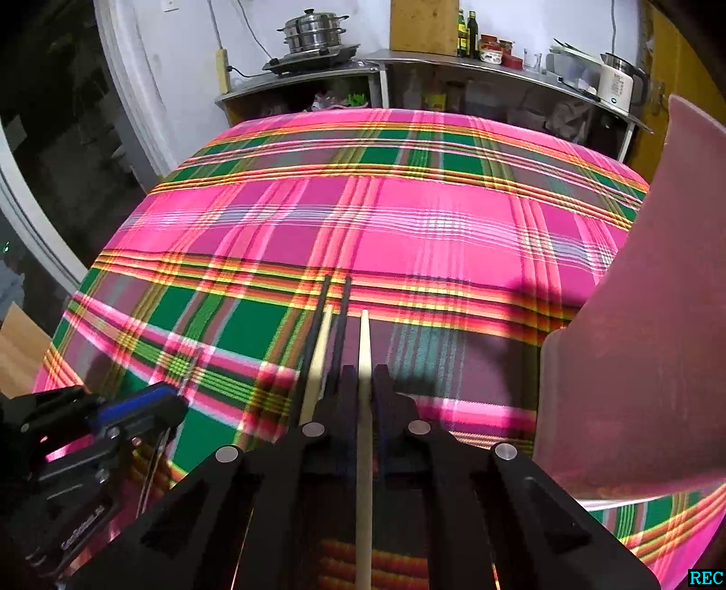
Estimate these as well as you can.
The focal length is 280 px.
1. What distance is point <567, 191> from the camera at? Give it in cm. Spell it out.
Twenty centimetres.
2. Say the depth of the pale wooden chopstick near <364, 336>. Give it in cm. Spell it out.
Fourteen centimetres.
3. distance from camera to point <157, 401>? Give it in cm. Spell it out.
Eleven centimetres.
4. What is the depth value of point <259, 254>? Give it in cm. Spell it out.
Nineteen centimetres.
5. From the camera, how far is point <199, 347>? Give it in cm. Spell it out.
Fifteen centimetres.
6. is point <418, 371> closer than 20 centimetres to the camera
Yes.
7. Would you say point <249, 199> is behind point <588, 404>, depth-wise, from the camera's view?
Yes.
